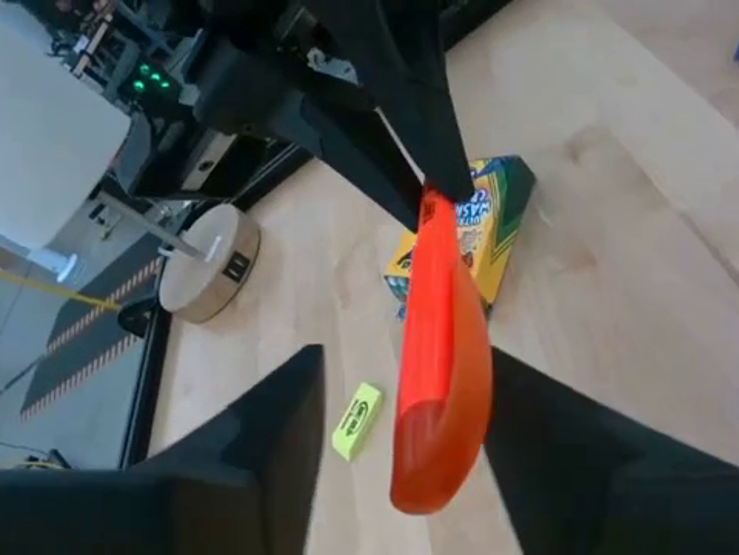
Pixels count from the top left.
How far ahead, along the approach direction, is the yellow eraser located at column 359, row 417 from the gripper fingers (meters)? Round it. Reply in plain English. For the fingertips to be even with the yellow eraser located at column 359, row 417, the arm must advance 0.18 m.
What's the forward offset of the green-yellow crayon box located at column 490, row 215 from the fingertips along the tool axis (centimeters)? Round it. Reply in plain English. Only counting the approach direction, the green-yellow crayon box located at column 490, row 215 is forward of the fingertip plane by 21 cm.
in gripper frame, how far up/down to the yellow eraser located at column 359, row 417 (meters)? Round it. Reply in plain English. The gripper's vertical error to the yellow eraser located at column 359, row 417, expressed in its own frame, is 0.14 m down.
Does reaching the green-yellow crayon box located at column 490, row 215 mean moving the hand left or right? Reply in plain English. With respect to the fingers, the green-yellow crayon box located at column 490, row 215 is located on the right.
